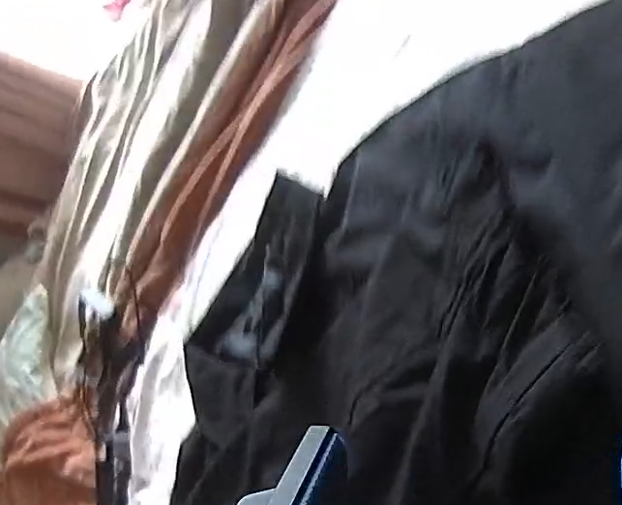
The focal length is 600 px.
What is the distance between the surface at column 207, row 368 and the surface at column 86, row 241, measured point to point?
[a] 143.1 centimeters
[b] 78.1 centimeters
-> [b] 78.1 centimeters
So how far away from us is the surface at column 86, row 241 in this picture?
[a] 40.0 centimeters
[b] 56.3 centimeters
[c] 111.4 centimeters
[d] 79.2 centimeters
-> [c] 111.4 centimeters
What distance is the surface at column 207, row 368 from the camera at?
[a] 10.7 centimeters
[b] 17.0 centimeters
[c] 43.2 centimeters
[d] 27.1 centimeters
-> [c] 43.2 centimeters
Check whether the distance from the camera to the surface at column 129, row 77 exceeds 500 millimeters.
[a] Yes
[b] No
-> [a] Yes
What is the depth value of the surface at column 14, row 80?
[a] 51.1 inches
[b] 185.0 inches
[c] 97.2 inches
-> [a] 51.1 inches
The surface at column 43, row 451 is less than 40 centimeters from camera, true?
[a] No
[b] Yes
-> [a] No
